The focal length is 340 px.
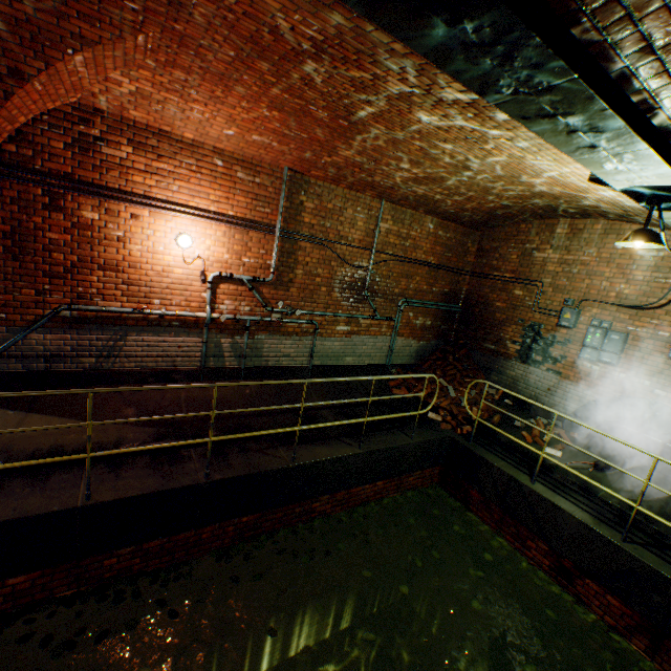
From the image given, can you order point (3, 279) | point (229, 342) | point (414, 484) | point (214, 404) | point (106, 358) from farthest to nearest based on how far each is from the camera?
point (414, 484)
point (229, 342)
point (106, 358)
point (3, 279)
point (214, 404)

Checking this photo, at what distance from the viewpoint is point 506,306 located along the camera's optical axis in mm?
8344

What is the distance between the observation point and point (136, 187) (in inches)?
197

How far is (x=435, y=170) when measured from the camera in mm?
5582

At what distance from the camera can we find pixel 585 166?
3178 mm

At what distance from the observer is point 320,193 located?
21.3ft

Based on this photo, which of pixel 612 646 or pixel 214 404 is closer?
pixel 214 404

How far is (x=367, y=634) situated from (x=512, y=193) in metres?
7.13

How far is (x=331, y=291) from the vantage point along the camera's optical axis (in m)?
7.23

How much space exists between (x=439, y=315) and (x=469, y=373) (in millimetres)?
1738

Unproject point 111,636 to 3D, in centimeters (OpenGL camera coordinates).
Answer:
(-288, -387, -431)

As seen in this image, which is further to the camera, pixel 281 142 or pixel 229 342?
pixel 229 342

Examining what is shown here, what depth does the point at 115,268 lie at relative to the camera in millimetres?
5137

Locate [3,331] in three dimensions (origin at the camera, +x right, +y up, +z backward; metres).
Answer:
(-4.62, 0.05, -4.67)

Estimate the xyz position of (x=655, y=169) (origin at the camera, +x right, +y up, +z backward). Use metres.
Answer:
(2.84, 1.47, -2.97)

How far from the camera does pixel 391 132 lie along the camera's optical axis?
4.41 meters

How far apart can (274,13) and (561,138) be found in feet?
7.89

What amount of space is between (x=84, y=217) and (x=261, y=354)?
11.7ft

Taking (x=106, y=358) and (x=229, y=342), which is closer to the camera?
(x=106, y=358)

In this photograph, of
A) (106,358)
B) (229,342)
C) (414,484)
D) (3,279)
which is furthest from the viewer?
(414,484)

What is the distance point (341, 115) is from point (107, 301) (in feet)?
14.3

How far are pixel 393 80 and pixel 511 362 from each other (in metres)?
7.09

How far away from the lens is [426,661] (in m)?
6.86
